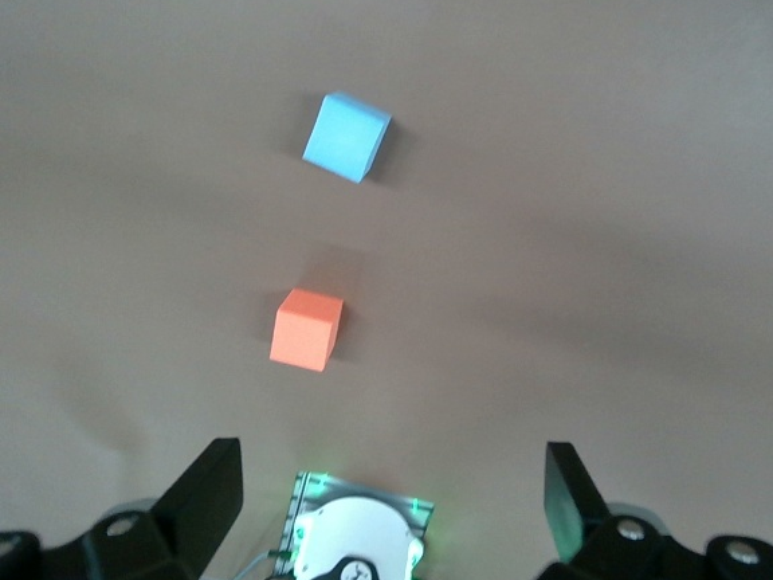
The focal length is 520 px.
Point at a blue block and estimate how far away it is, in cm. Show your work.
Position in the image: (350, 126)
Opposite edges: (316, 123), (377, 150)
Apparent size = sqrt((377 - 316)^2 + (150 - 123)^2) = 67 px
Real size ≈ 6.1 cm
Distance = focal length * real size / apparent size = 520 * 6.1 / 67 = 47.3 cm
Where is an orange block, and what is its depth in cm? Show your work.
Position in the image: (309, 316)
Opposite edges: (296, 366), (314, 293)
Apparent size = sqrt((314 - 296)^2 + (366 - 293)^2) = 75 px
Real size ≈ 8.4 cm
Distance = focal length * real size / apparent size = 520 * 8.4 / 75 = 58.2 cm
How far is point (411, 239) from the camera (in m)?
0.578
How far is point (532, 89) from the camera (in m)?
0.515
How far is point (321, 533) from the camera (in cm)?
67.5
